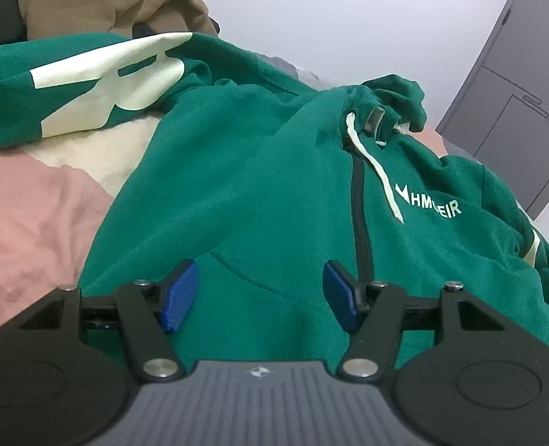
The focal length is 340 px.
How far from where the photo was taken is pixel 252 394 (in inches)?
2.24

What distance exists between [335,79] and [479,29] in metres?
0.965

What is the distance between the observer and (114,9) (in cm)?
36.5

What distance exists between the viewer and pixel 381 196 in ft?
1.200

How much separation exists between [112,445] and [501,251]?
17.75 inches

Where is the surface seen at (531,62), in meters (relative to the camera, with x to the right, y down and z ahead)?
(1.333, -0.772, 1.222)

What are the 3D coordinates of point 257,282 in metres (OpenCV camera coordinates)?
(-0.011, 0.038, 0.213)

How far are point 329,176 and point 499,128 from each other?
1.612 m

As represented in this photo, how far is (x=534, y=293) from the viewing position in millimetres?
283

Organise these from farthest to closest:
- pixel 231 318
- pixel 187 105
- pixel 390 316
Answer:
pixel 187 105
pixel 231 318
pixel 390 316

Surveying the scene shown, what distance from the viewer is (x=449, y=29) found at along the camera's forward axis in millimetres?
1487

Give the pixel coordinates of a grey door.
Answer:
(543, 63)

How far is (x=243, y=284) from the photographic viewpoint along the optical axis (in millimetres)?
210

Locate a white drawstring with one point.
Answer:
[378, 170]

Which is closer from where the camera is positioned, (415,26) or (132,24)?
(132,24)

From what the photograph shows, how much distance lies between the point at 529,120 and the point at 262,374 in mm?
1767

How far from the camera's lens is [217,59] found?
1.289ft

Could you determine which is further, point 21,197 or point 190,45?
point 190,45

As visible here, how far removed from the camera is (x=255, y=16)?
1442 mm
